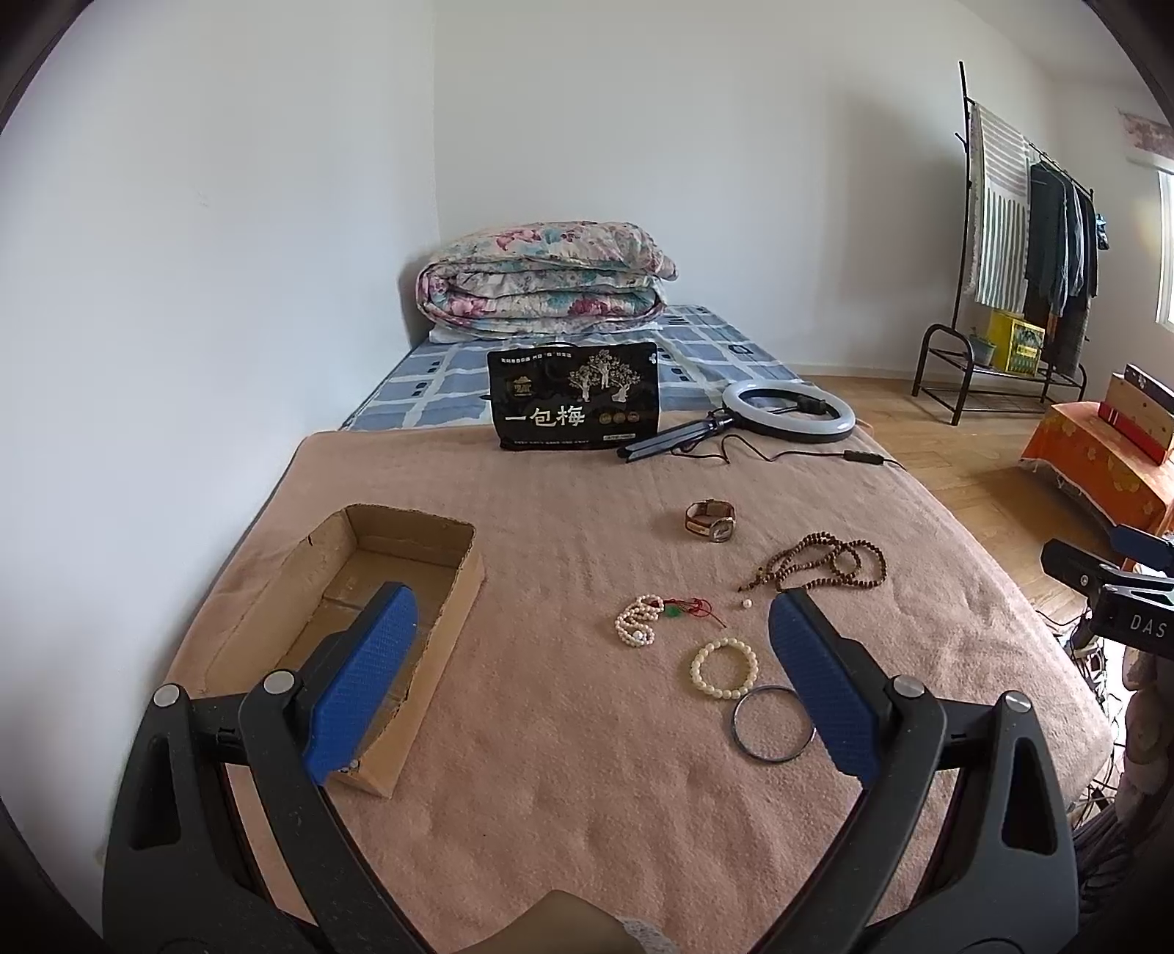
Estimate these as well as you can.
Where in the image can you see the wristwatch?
x=709, y=519
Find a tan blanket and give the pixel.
x=557, y=734
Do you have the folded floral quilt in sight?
Yep
